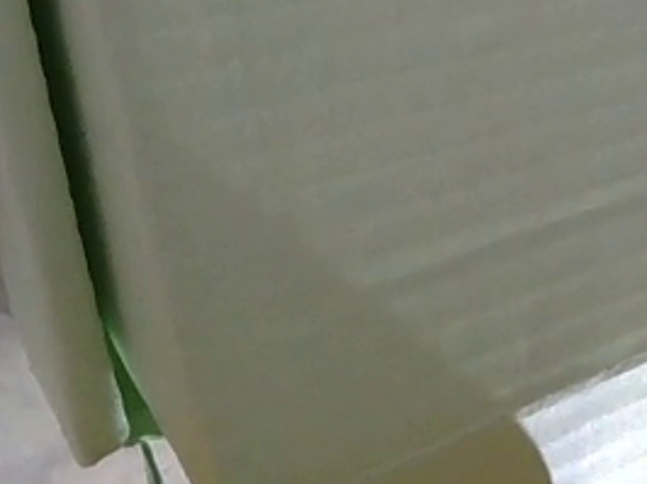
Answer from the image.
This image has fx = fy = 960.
At what distance from the camera does pixel (349,193) appear?
about 80 mm
How far is pixel (563,259) from me, looking through this camera?
about 90 mm
In this picture, how far from the camera is pixel (548,293)?
about 89 mm
Which is closer: pixel (594,249), pixel (23,453)?
pixel (594,249)
how far apart pixel (594,249) and pixel (548,293)
about 7 mm
If I'm looking through this camera, how far away is pixel (76,139)?
about 80 mm
I need the actual distance from pixel (23,453) to pixel (349,193), not the on-screen one.
about 69 mm
camera to pixel (205,27) distance pls
about 75 mm
